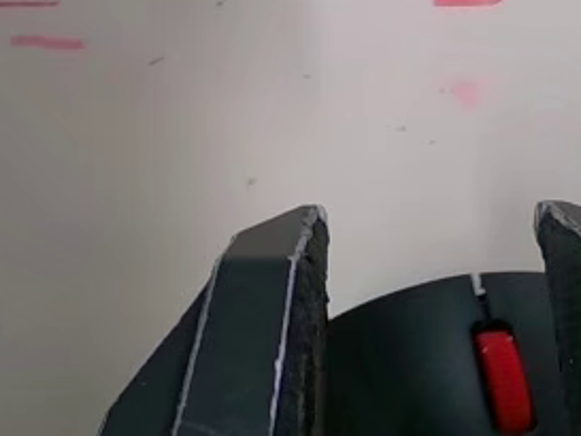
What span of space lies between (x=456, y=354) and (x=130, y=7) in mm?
97

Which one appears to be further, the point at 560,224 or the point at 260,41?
the point at 260,41

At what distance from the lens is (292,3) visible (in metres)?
0.164

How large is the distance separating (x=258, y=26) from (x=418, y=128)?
0.038 metres

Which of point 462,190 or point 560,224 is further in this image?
point 462,190

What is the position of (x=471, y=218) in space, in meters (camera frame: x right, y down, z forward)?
(0.031, 0.000, 0.142)

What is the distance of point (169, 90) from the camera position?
0.157 metres

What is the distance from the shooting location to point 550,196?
143 millimetres

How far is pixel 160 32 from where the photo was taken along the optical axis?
16.3cm

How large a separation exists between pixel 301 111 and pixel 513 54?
42mm

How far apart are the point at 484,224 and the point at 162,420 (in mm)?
89

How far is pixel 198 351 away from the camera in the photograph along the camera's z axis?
0.069 m

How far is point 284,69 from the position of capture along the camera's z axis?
15.8 cm

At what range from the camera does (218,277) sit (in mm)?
77

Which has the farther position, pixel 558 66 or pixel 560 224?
pixel 558 66

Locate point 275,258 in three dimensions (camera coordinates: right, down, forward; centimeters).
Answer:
(-0.1, 0.4, 7.8)

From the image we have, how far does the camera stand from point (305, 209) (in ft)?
0.327

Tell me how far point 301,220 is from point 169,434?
36 mm

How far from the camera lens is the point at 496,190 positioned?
5.67 inches

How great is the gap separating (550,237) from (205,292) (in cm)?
4.6

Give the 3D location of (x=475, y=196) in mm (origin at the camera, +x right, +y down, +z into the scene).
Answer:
(32, -4, 144)
